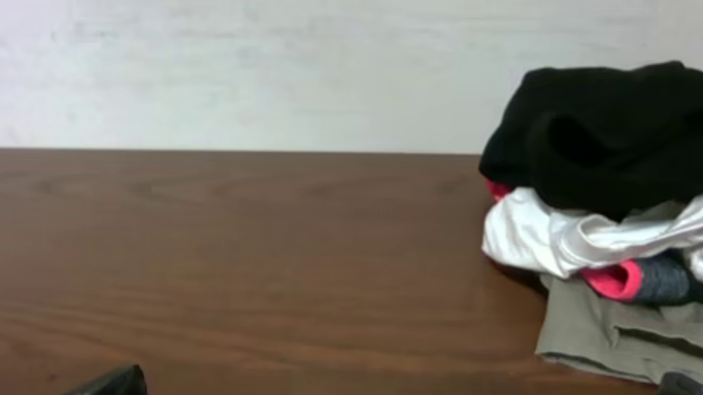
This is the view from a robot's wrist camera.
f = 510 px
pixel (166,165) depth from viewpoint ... 63 cm
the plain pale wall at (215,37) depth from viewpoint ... 60 cm
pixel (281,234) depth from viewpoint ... 47 cm
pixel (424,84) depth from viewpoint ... 58 cm
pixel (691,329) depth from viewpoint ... 26 cm
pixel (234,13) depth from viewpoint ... 58 cm
